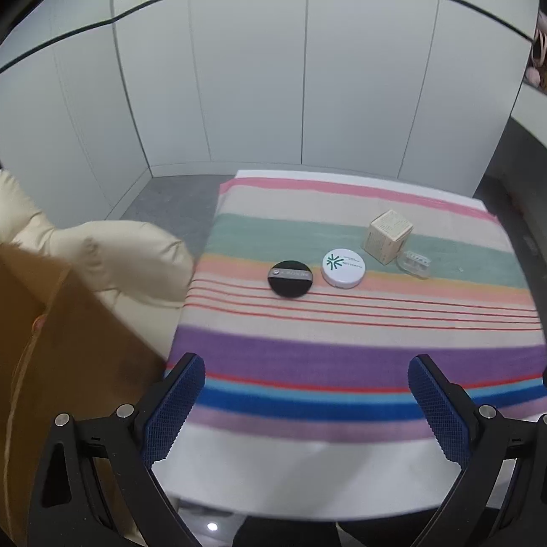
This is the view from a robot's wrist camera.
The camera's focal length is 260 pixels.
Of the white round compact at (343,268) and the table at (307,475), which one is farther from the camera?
It would be the white round compact.

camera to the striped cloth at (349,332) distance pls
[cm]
Maybe 29.7 cm.

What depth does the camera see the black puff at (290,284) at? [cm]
The camera is 31.7 cm from the black puff at (290,284).

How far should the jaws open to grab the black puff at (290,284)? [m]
About 0.056 m, judging by the image.

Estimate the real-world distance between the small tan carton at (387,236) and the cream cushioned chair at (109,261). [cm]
Looks like 39.8 cm.

